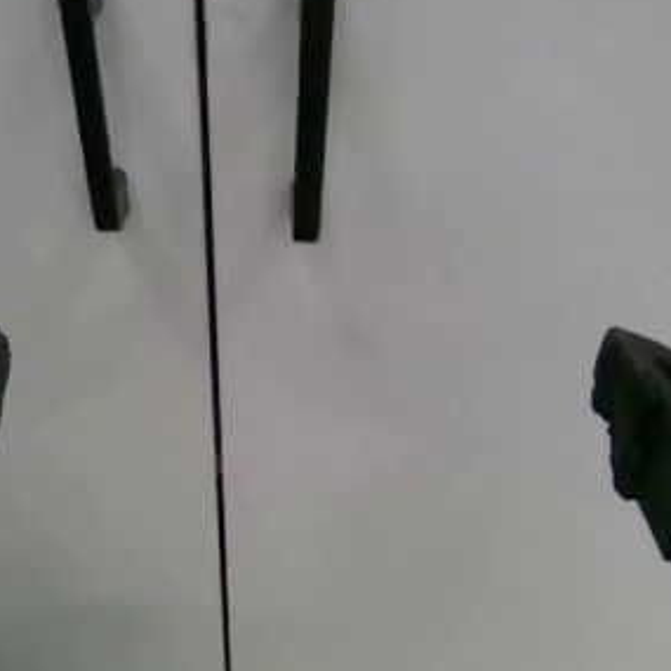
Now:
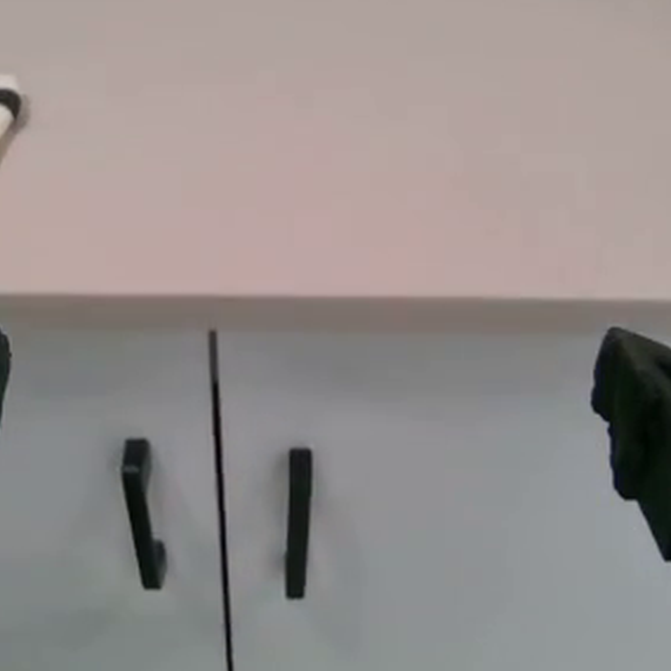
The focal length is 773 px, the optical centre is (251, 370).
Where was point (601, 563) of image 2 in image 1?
out of view
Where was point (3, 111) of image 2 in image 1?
out of view
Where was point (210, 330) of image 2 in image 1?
out of view
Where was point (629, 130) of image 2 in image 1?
out of view
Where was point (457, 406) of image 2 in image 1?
out of view
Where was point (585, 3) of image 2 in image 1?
out of view
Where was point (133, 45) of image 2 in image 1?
out of view
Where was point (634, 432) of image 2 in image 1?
on the gripper
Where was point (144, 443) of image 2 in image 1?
out of view
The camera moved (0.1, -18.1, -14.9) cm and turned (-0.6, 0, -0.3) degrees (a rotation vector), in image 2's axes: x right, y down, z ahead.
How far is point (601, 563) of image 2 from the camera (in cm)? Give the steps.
Match in image 1: out of view, so can't triangulate
Estimated depth ≈ 40.9 cm
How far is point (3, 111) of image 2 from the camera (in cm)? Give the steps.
Match in image 1: out of view, so can't triangulate
Estimated depth ≈ 43.3 cm
